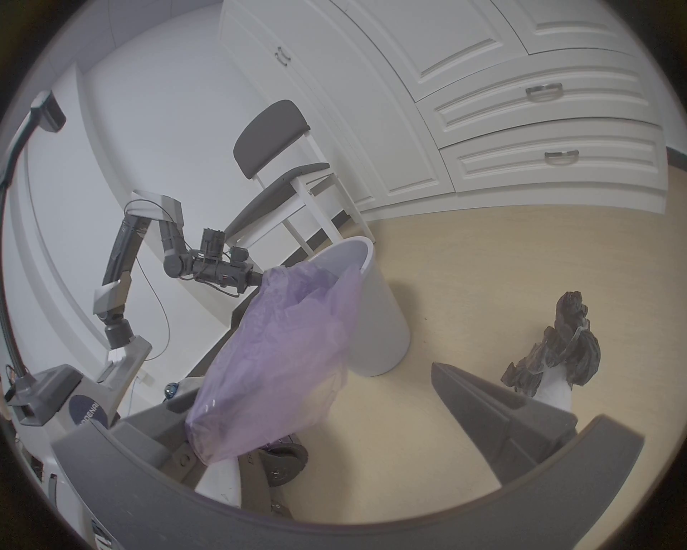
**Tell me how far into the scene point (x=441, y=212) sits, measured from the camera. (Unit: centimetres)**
Close to 74.9 cm.

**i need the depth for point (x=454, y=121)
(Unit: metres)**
0.419 m from the camera.

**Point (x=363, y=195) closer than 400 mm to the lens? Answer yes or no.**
No.

